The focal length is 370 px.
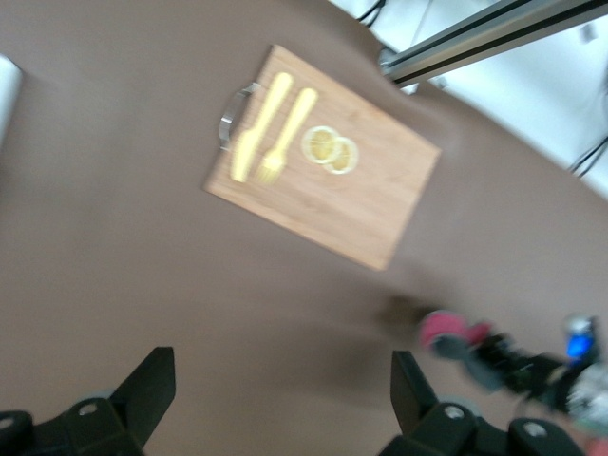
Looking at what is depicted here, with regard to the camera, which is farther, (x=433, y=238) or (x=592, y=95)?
(x=592, y=95)

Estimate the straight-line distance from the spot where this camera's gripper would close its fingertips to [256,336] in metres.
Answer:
0.465

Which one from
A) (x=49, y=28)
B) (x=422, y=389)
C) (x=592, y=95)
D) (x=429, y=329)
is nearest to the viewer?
(x=422, y=389)

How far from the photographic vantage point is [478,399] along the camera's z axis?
2.540 ft

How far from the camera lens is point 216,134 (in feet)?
1.779

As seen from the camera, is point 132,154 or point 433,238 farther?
point 433,238

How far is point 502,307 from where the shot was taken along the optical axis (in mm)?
768

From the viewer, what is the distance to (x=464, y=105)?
0.666 metres

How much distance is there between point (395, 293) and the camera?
26.70 inches

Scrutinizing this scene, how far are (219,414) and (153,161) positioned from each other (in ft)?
1.377

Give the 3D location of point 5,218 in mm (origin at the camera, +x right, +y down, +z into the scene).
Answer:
(-393, -17, 476)

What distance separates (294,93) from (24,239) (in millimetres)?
425

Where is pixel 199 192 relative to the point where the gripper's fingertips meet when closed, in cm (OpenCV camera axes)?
(-15.0, -12.1, 38.3)

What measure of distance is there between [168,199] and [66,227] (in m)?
0.139

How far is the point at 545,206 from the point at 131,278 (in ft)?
2.627

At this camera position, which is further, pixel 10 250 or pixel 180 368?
pixel 180 368

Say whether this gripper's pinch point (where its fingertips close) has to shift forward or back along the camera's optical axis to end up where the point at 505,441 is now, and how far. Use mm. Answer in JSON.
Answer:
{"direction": "back", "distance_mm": 65}

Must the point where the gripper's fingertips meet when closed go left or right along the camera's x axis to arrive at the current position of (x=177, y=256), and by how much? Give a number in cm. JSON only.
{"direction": "left", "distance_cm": 18.4}

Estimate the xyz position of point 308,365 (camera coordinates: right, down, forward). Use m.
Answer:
(0.002, 0.234, 0.646)

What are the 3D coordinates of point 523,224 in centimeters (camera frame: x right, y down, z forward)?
(44.7, -1.5, 75.3)

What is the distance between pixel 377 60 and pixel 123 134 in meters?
0.410

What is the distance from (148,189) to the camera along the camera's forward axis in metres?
0.525

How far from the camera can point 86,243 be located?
0.510 metres

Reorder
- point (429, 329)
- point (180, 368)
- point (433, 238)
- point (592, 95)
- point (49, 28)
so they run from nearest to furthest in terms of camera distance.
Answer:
1. point (49, 28)
2. point (180, 368)
3. point (429, 329)
4. point (433, 238)
5. point (592, 95)

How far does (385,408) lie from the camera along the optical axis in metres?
0.710

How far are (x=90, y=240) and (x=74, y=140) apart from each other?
0.450 ft

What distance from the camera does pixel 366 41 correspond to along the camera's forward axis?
59.1 centimetres
